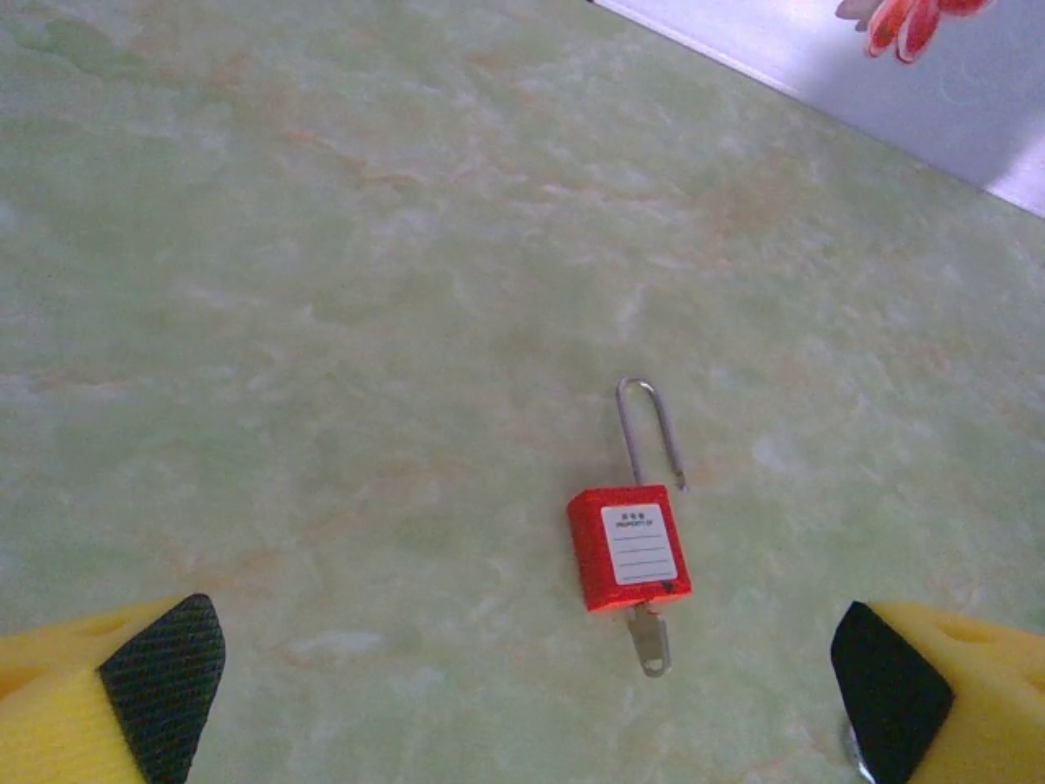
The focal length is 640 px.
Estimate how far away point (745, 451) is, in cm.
31.7
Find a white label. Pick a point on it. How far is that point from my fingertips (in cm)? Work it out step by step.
Where the fingertips would meet: pixel (529, 592), depth: about 9.5 cm
White label: pixel (637, 531), depth: about 25.4 cm
Ahead = object depth - fingertip depth = 25.4 - 9.5 = 15.9 cm
Right of the fingertips: about 4.4 cm
Down from the fingertips: about 2.6 cm
Total distance = sqrt(ahead^2 + right^2 + down^2) = sqrt(15.9^2 + 4.4^2 + 2.6^2) = 16.7 cm
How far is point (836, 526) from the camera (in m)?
0.316
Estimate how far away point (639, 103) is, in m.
0.410
